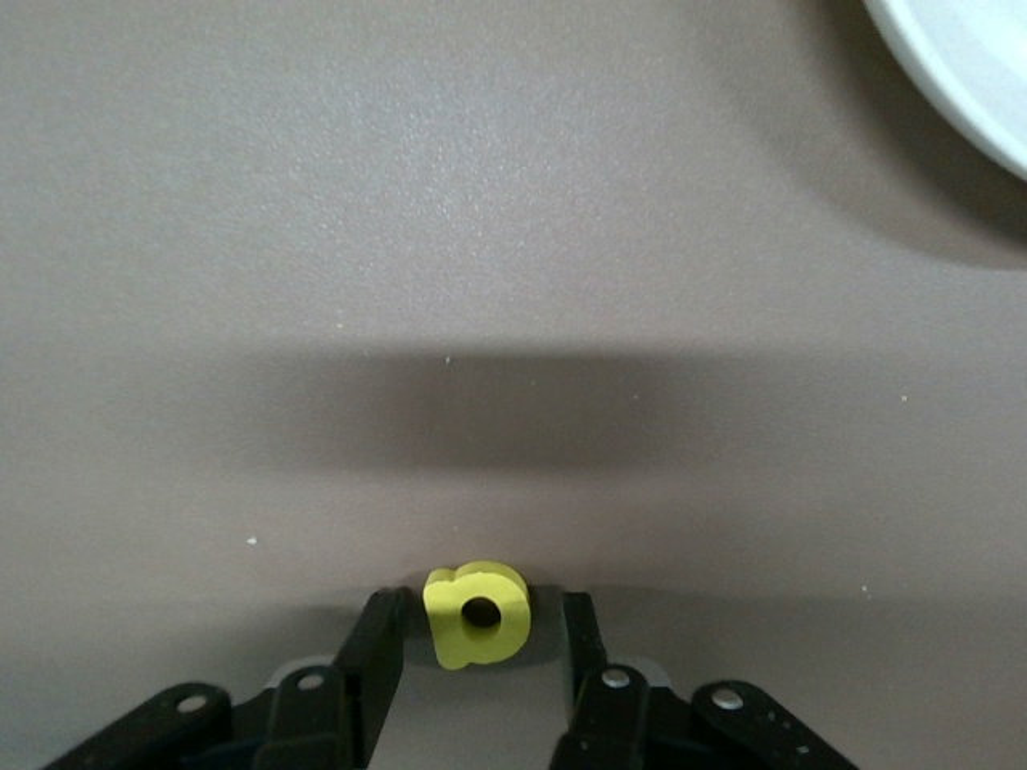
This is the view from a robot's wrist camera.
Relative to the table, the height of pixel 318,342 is 0.000 m.
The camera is 0.148 m above the table.
